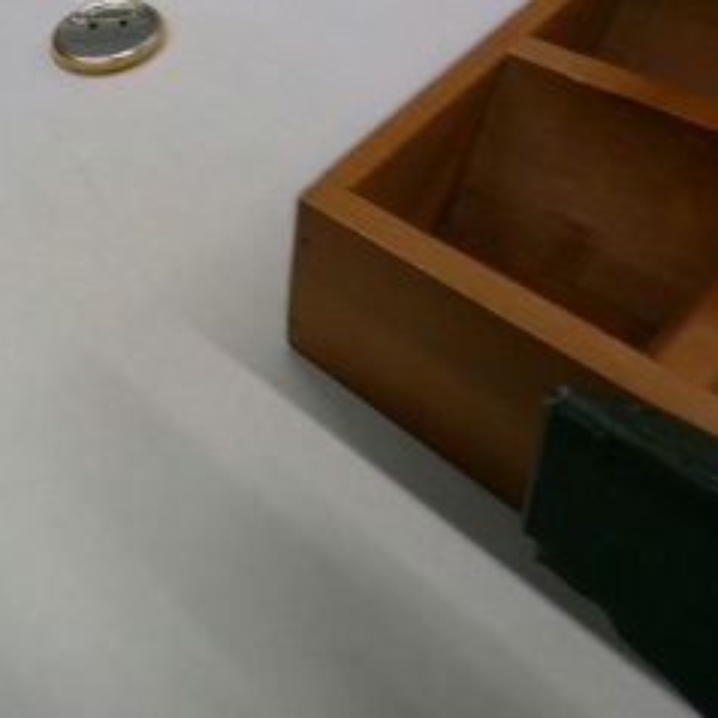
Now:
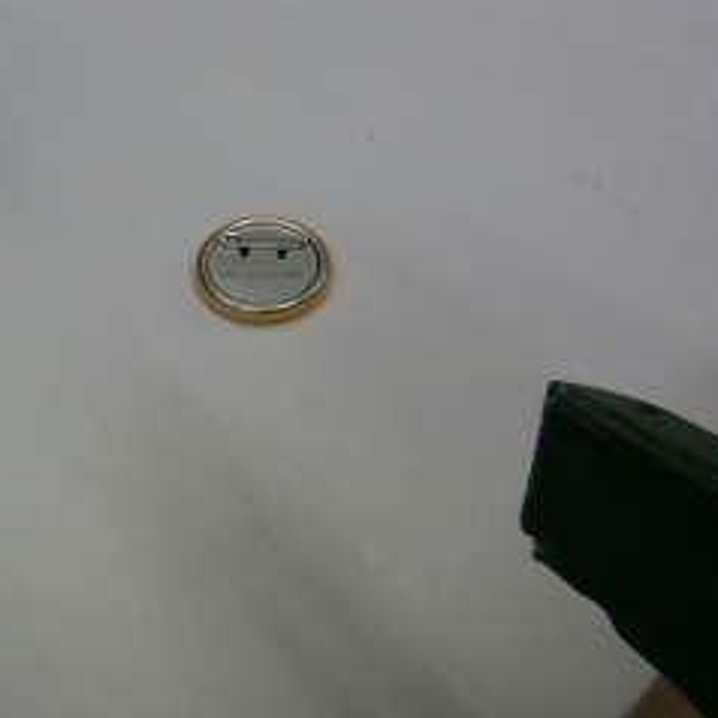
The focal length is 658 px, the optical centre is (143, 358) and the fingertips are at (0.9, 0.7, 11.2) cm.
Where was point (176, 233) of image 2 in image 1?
[34, 23]
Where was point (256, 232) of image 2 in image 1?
[102, 12]
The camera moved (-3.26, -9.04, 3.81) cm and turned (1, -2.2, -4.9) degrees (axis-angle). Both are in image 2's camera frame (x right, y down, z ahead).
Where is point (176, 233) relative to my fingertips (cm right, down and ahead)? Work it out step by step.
Match in image 1: (34, 23)
Lens distortion: small
Without the rotation = (34, 23) rotated by (-1, 2.2, 4.9) degrees = (89, 32)
Disparity in y = 32 - 233 = -201 px
Pixels from centre = 32 - 358 = -326 px
Depth = (focal length × move down - pixels from centre × move ahead) / disparity = (658 × (-9.04) - (-326) × 3.81) / (-201) = (-5948.32 - (-1242.06)) / (-201) = -4706.26 / (-201) = 23.4 cm
Right of the camera = (x - centre x) × depth / focal length = (176 - 143) × 23.4 / 658 = 1.2 cm
Down from the camera = (y - centre y) × depth / focal length = (233 - 358) × 23.4 / 658 = -4.4 cm
Offset = (right, down, depth) - fingertips = (1.2, -4.4, 23.4) - (0.9, 0.7, 11.2) = (0.3, -5.1, 12.2) cm
Between the fingers? no
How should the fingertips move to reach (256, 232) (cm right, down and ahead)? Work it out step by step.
Match in image 1: (102, 12)
Lens distortion: small
Without the rotation = (102, 12) rotated by (-1, 2.2, 4.9) degrees = (156, 26)
Disparity in y = 26 - 232 = -206 px
Pixels from centre = 26 - 358 = -332 px
Depth = (focal length × move down - pixels from centre × move ahead) / disparity = (658 × (-9.04) - (-332) × 3.81) / (-206) = (-5948.32 - (-1264.92)) / (-206) = -4683.4 / (-206) = 22.7 cm
Right of the camera = (x - centre x) × depth / focal length = (256 - 143) × 22.7 / 658 = 3.9 cm
Down from the camera = (y - centre y) × depth / focal length = (232 - 358) × 22.7 / 658 = -4.3 cm
Offset = (right, down, depth) - fingertips = (3.9, -4.3, 22.7) - (0.9, 0.7, 11.2) = (3.0, -5.0, 11.5) cm
Between the fingers? no
